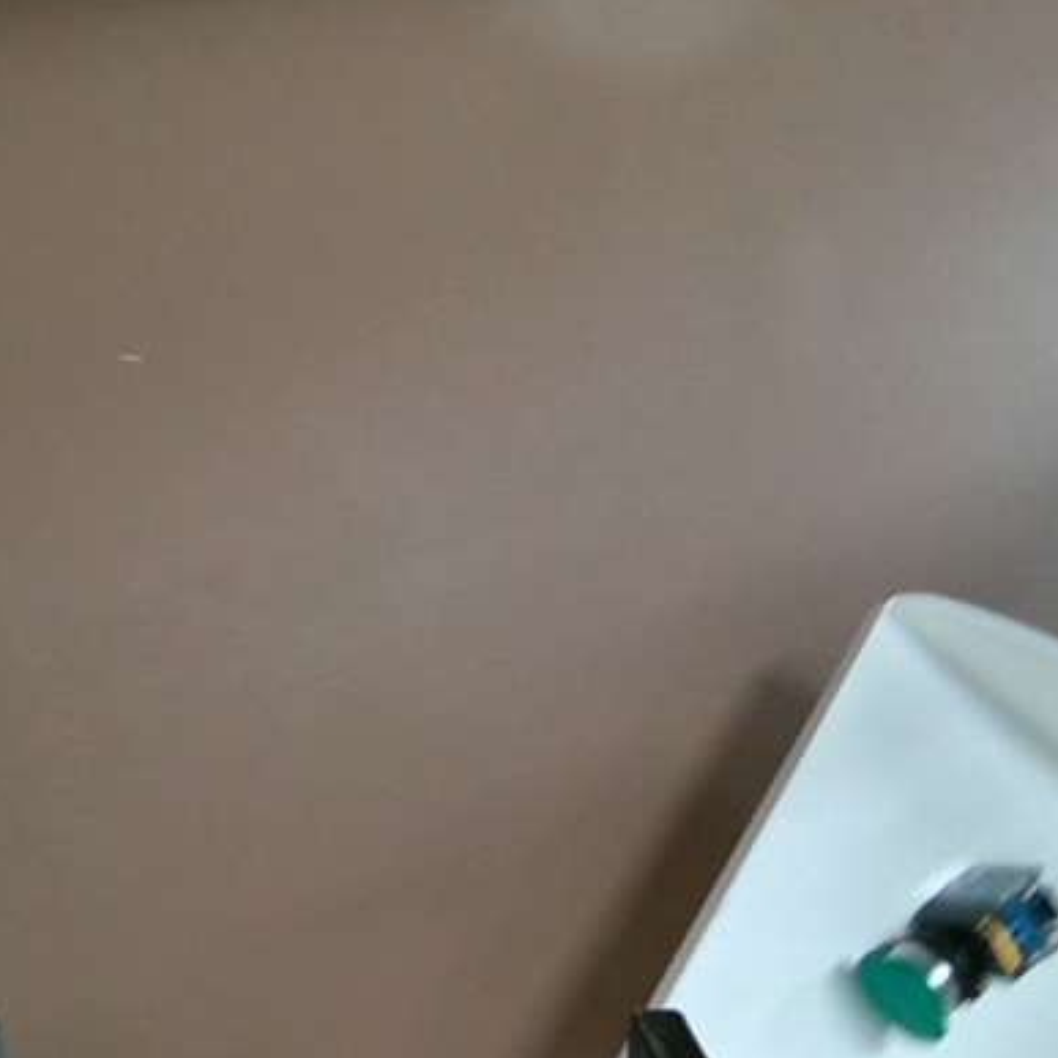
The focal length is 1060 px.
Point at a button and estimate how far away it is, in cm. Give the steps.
Location: (958, 963)
Endpoints: (875, 1012), (1045, 883)
Size in the image = √((1045 - 875)² + (1012 - 883)²) = 213 px
Real size ≈ 10.1 cm
Depth = focal length × real size / size in the image = 1060 × 10.1 / 213 = 50.3 cm
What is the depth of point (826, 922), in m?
0.478
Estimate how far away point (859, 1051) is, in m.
0.473
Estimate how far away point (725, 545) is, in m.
0.529
